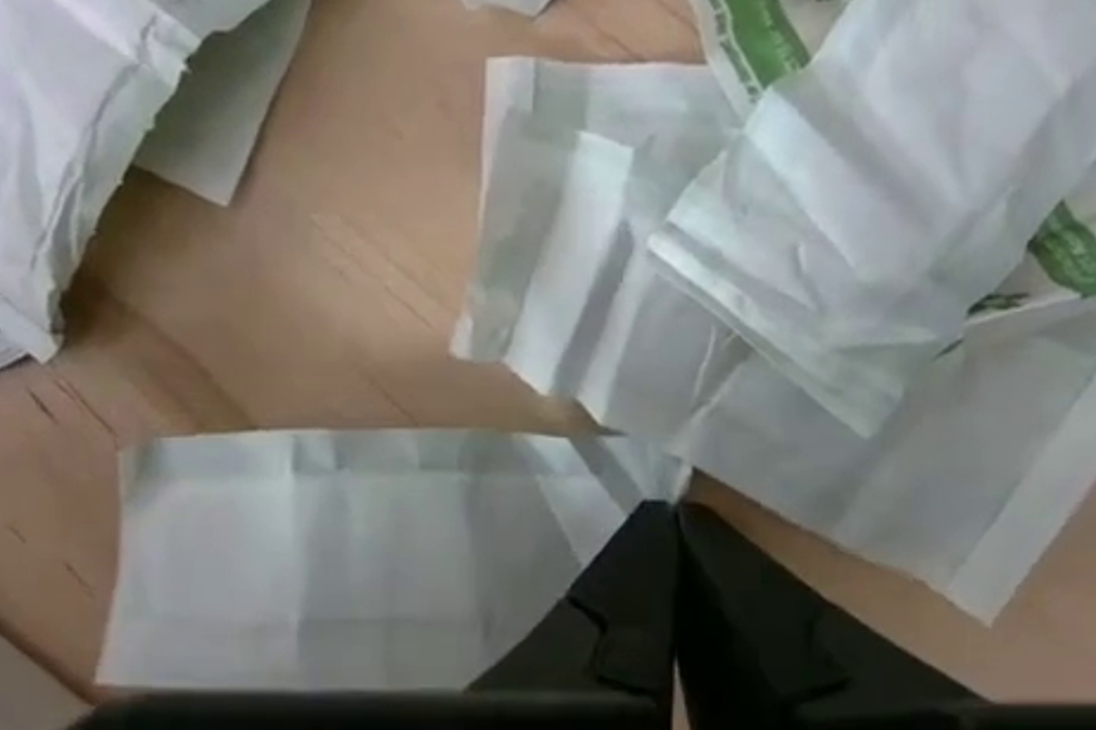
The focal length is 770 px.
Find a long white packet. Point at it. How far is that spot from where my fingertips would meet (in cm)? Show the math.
Where the fingertips would meet: pixel (686, 551), depth ≈ 11.0 cm
Long white packet: pixel (854, 222), depth ≈ 8.7 cm
Ahead = object depth - fingertip depth = 8.7 - 11.0 = -2.3 cm
Right of the fingertips ≈ 1.7 cm
Down from the fingertips ≈ -4.1 cm
Distance = √(ahead² + right² + down²) = √((-2.3)² + 1.7² + (-4.1)²) = 5.0 cm
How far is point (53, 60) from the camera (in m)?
0.101
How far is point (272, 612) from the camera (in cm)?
11.2
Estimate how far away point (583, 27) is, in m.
0.100
